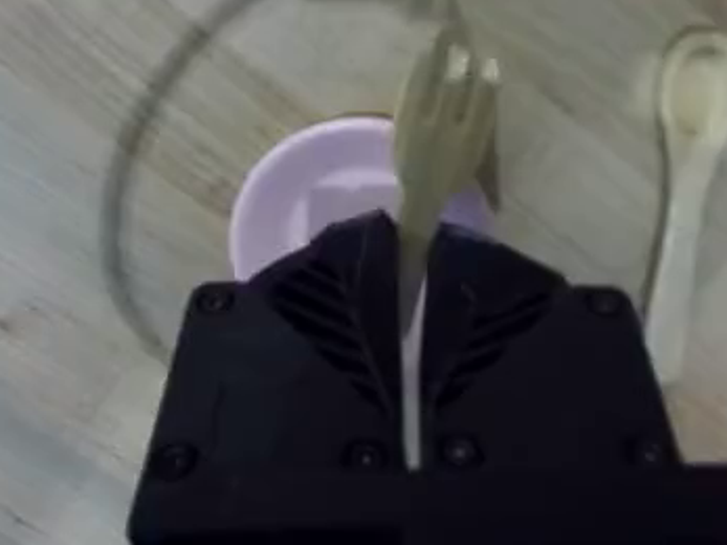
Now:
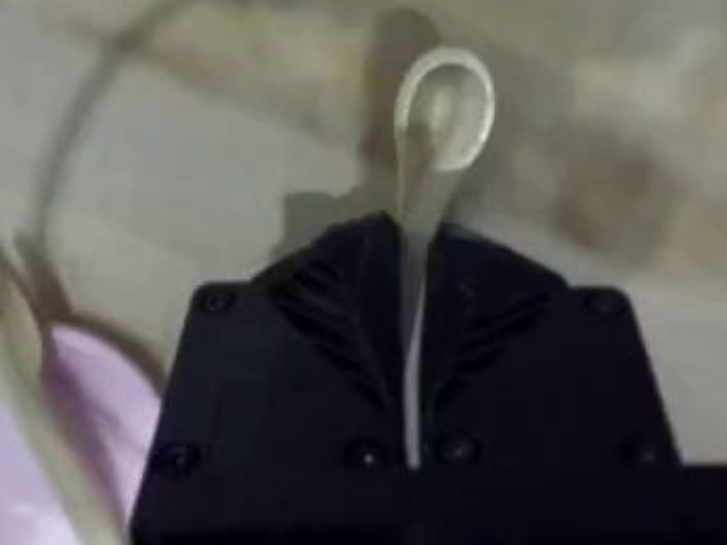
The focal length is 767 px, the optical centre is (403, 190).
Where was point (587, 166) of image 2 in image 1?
out of view
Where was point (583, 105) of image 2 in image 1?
out of view
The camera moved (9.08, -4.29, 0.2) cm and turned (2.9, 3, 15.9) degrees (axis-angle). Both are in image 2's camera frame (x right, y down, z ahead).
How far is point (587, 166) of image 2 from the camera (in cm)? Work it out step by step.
Match in image 1: out of view, so can't triangulate
Estimated depth ≈ 23.6 cm
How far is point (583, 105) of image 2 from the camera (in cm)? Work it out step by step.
Match in image 1: out of view, so can't triangulate
Estimated depth ≈ 23.2 cm
